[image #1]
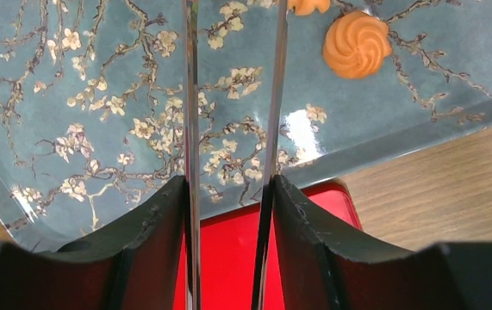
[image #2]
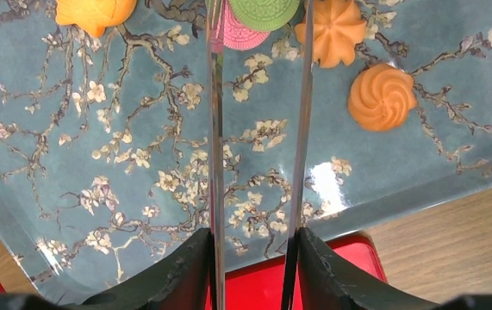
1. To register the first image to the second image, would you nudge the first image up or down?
Down
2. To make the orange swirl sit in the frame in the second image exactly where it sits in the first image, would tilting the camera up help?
No
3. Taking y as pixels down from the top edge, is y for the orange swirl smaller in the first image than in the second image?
Yes
